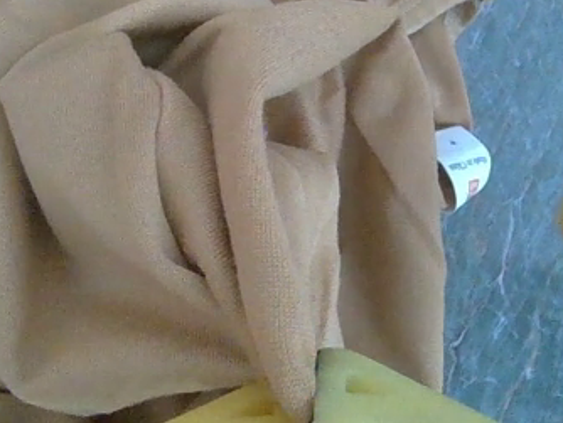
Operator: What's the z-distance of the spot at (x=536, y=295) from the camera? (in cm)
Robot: About 35.1 cm.
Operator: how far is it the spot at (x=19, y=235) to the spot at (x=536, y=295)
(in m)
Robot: About 0.299 m.
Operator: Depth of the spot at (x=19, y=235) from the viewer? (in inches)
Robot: About 4.5 in.
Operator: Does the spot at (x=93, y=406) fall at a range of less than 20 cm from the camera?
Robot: Yep.
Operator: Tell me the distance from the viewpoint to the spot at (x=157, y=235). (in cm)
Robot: About 9.6 cm.
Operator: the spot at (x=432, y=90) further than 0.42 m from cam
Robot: Nope.
